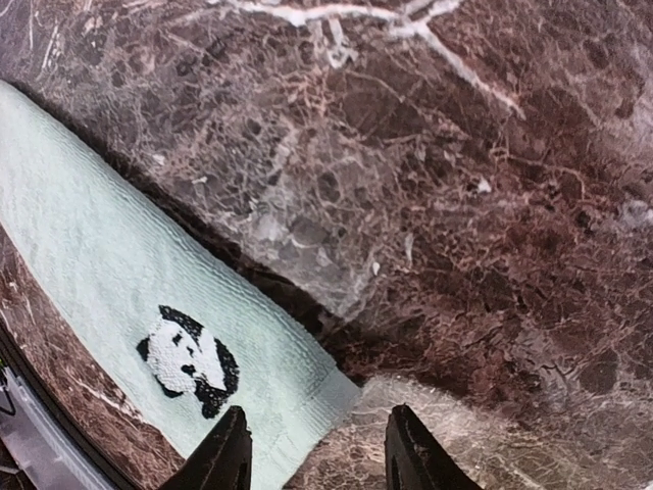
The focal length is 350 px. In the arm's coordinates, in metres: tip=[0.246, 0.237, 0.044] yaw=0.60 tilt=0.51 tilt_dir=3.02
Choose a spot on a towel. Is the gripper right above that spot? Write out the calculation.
Towel: pixel (189, 339)
Spot straight below the gripper: (350, 378)
Error right in the picture ≈ -0.073 m
Error up in the picture ≈ 0.004 m
Picture right, in the arm's axes = (cos(yaw), sin(yaw)) = (cos(0.60), sin(0.60)) = (0.825, 0.565)
Picture up, in the arm's axes = (-sin(yaw), cos(yaw)) = (-0.565, 0.825)
Move = error right × picture right + error up × picture up = -0.073 × (0.825, 0.565) + 0.004 × (-0.565, 0.825) = (-0.062, -0.038) m
New position = tip + move = (0.246, 0.237) + (-0.062, -0.038) = (0.184, 0.199) m
Length of the move = √((-0.062)² + (-0.038)²) = 0.073 m
Lined up (within 0.02 m)? 0.073 ≥ 0.02, so no
